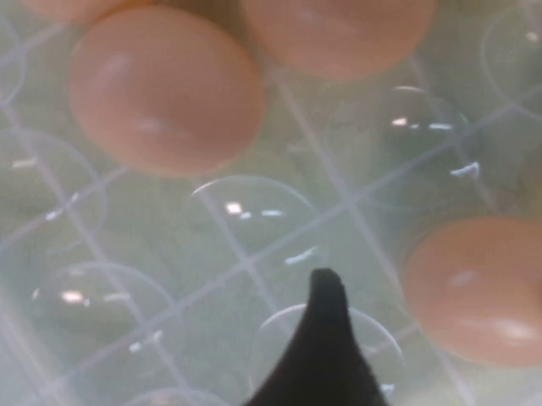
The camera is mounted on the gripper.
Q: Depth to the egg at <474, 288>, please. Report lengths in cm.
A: The egg at <474, 288> sits about 14.2 centimetres away.
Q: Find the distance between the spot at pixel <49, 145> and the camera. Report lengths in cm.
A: Roughly 17.3 centimetres.
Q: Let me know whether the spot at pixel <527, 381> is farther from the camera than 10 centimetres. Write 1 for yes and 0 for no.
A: 1
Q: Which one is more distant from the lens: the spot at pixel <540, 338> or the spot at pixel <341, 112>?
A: Looks like the spot at pixel <341, 112>.
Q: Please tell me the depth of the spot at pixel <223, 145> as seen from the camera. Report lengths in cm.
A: Depth: 14.2 centimetres.
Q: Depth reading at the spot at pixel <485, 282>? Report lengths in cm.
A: About 14.1 centimetres.
